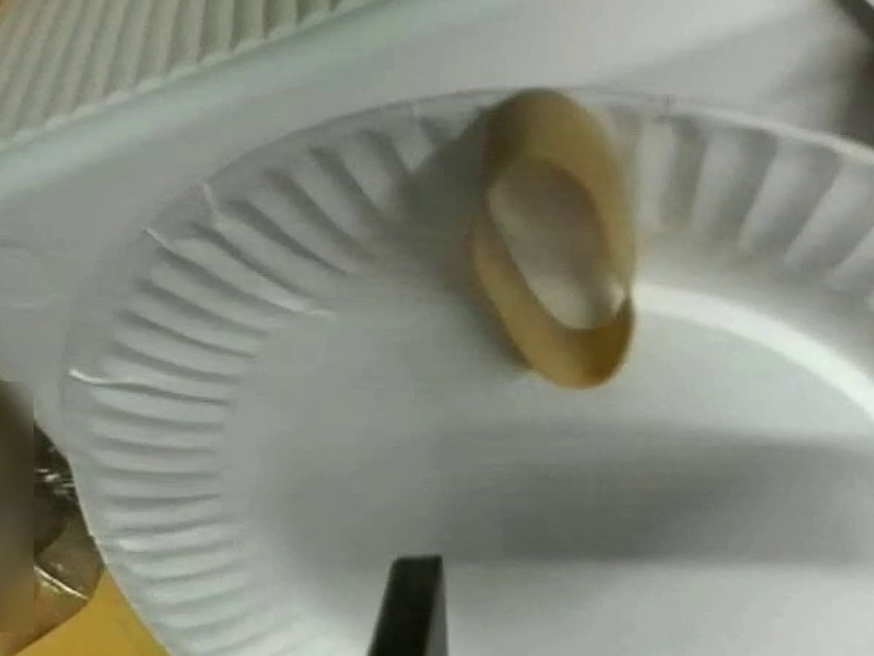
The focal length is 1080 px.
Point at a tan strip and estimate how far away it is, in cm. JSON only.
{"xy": [546, 138], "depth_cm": 15.7}
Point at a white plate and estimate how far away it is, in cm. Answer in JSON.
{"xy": [742, 530], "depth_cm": 23.2}
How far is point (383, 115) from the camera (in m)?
0.16
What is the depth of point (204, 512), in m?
0.24
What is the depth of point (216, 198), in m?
0.18
